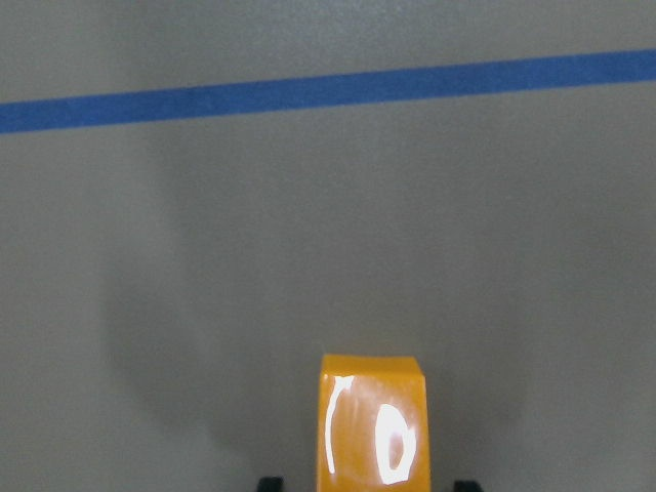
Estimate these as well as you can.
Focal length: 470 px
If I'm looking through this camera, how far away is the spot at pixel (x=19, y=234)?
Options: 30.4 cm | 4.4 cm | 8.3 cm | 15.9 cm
15.9 cm
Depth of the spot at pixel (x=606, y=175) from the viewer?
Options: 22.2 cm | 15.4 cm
15.4 cm
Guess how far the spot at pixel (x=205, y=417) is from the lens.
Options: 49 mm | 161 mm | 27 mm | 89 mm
161 mm
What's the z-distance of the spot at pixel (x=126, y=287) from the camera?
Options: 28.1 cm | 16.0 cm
16.0 cm
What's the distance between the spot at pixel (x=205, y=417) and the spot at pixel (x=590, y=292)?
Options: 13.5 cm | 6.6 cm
13.5 cm
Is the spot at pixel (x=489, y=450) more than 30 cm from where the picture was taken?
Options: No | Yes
No
